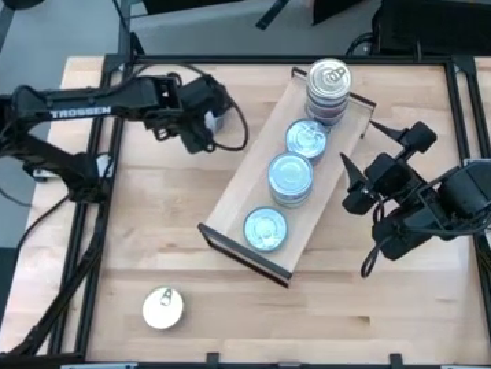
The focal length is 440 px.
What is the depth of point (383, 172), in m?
0.640
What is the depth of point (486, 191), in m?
0.595
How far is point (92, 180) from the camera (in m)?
0.912
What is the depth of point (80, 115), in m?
0.716
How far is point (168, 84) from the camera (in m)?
0.794
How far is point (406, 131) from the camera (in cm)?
70.1
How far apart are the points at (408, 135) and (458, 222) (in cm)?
15.1
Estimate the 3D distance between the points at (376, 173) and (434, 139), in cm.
12.9
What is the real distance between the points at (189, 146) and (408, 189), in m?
0.445
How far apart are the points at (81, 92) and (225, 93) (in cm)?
28.3
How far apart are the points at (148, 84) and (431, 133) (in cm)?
47.8
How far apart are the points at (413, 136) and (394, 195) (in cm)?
9.7
